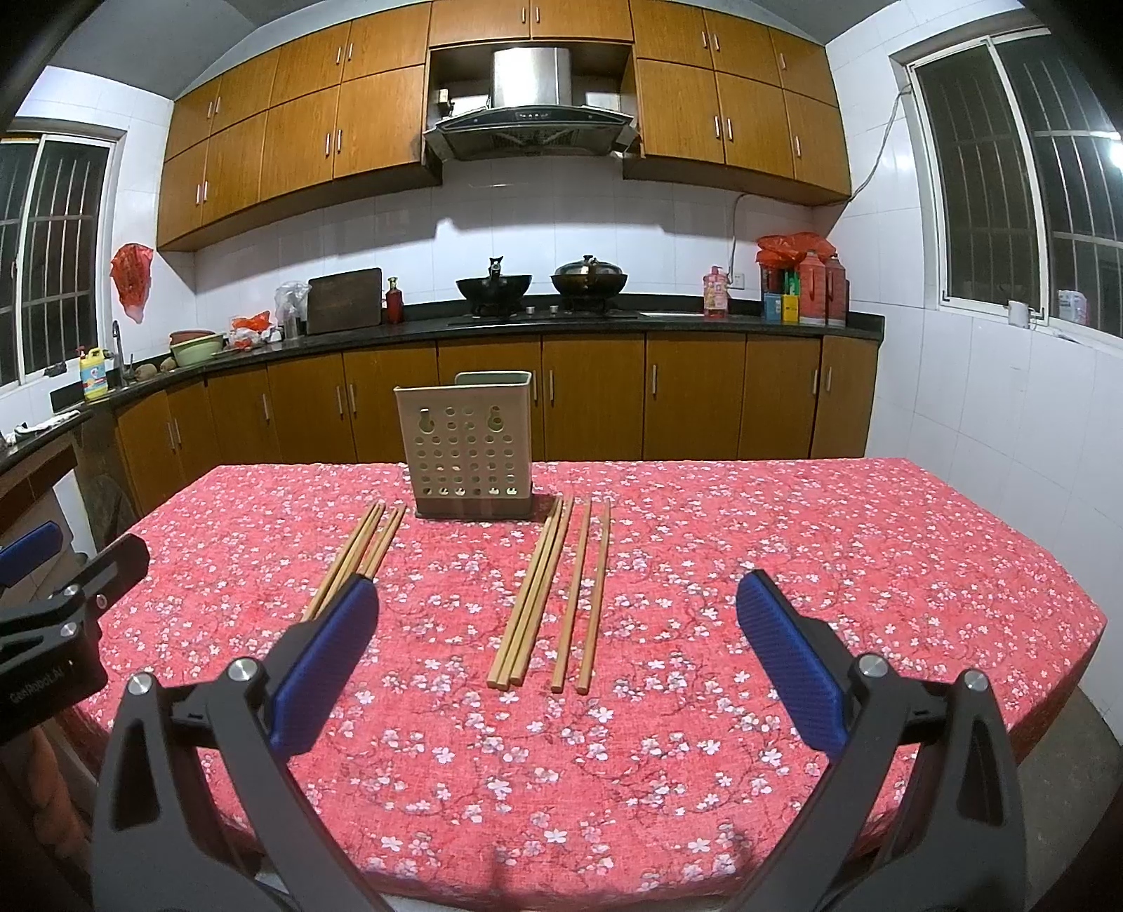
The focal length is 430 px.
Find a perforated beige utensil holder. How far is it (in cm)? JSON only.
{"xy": [465, 435], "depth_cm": 41.5}
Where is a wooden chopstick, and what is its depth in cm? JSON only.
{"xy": [606, 524], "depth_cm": 43.3}
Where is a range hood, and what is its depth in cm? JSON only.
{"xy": [535, 118], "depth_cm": 131.2}
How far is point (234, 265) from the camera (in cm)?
176.2
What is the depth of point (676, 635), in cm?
27.9
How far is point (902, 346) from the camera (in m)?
1.408
